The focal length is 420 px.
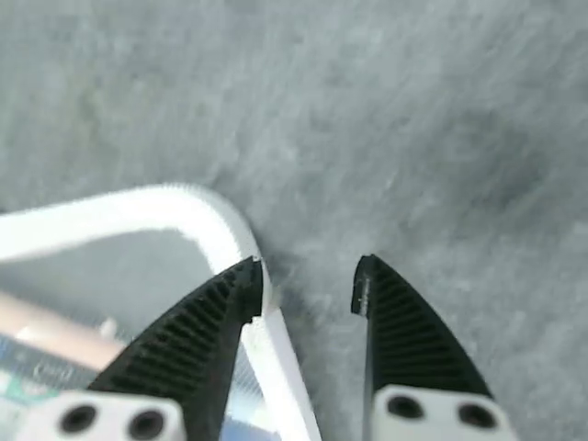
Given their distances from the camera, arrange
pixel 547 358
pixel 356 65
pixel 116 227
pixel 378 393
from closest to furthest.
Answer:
1. pixel 378 393
2. pixel 356 65
3. pixel 116 227
4. pixel 547 358

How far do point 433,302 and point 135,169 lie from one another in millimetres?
102

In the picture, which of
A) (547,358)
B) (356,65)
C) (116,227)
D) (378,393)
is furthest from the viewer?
(547,358)

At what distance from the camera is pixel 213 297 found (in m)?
0.108

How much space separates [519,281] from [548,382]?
0.052 meters

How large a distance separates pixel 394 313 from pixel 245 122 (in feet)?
0.203

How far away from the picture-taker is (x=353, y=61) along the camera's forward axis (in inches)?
4.02

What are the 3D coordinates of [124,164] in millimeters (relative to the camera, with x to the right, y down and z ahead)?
(-47, -15, 119)

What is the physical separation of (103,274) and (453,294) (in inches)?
4.52

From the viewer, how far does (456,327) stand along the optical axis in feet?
0.470

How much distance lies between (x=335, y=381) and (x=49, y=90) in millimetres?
135

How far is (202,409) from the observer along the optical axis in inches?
3.32

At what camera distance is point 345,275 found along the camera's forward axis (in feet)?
0.441

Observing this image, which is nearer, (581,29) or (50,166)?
(581,29)

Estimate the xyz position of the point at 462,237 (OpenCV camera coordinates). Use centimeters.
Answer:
(5.2, 0.6, 12.5)

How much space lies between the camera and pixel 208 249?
0.125 meters

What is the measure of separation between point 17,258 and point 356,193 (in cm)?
11.1

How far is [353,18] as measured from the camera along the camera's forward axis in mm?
98

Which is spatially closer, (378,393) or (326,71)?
(378,393)

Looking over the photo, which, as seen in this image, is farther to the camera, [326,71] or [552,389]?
[552,389]

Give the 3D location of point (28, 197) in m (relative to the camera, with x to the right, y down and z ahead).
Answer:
(-0.078, -0.005, 0.126)

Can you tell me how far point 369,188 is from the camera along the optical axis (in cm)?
11.9

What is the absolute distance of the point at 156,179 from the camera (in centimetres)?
12.0
